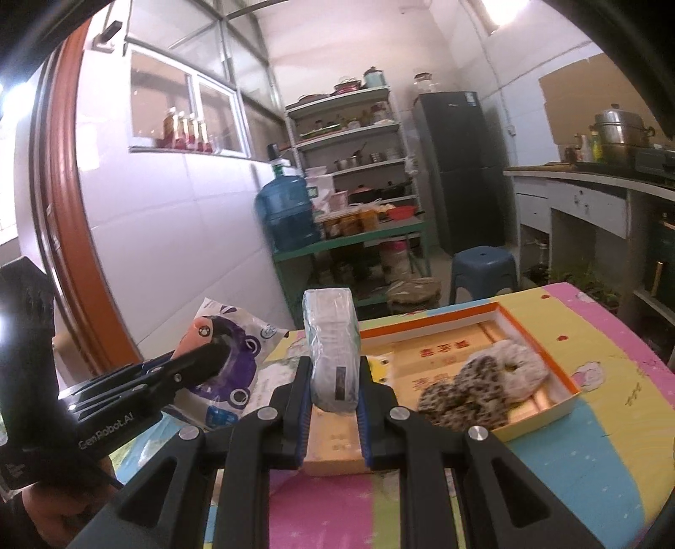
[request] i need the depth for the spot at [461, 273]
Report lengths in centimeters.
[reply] 109.3 cm
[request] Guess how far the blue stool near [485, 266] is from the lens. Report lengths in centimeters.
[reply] 95.3 cm
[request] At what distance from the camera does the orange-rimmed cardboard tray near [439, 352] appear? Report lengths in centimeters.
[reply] 34.8 cm
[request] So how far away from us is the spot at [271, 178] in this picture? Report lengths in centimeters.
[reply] 153.6 cm
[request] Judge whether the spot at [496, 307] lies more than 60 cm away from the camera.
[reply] Nope
